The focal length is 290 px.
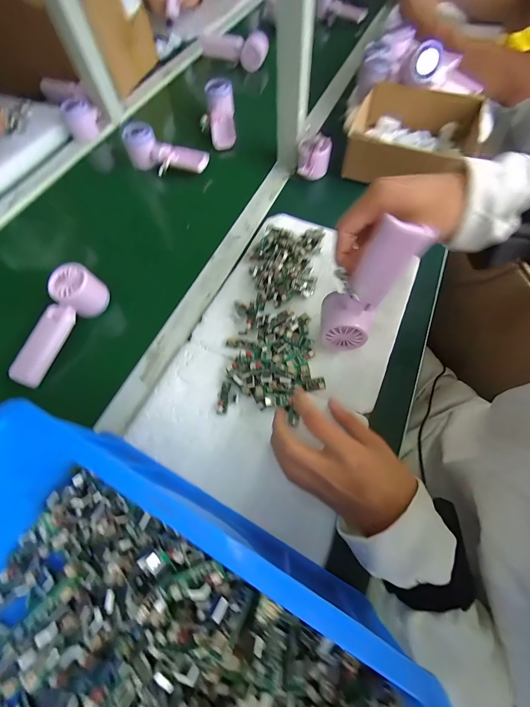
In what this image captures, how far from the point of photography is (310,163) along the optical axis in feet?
1.660

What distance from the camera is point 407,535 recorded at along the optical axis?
0.231m

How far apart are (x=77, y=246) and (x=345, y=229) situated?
722 mm

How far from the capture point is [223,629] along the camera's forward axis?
0.619 feet

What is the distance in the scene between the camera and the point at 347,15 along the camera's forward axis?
816 millimetres

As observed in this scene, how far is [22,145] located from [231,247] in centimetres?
51.5

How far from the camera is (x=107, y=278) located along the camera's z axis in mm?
780

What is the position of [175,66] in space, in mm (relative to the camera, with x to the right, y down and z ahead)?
(-231, -737, 750)

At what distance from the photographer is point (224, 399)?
13.48 inches

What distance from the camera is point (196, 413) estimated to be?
1.131 ft

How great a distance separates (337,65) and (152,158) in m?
0.791

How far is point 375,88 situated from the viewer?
1.859 ft

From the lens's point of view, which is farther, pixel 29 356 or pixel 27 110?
pixel 27 110

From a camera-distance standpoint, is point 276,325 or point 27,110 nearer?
point 276,325

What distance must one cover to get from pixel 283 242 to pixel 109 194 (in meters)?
0.530

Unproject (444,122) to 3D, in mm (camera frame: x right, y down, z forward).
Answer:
(365, -468, 592)

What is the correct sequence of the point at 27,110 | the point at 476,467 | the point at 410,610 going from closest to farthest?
the point at 410,610
the point at 476,467
the point at 27,110

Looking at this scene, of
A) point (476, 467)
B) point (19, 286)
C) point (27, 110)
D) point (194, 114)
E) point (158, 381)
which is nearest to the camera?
point (476, 467)

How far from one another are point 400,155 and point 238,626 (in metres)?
0.606

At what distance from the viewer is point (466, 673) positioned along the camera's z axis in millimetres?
211

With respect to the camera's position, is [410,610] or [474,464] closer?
[410,610]

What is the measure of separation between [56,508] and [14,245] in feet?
2.176

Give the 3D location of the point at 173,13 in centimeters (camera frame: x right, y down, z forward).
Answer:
(-24.2, -89.7, 77.1)
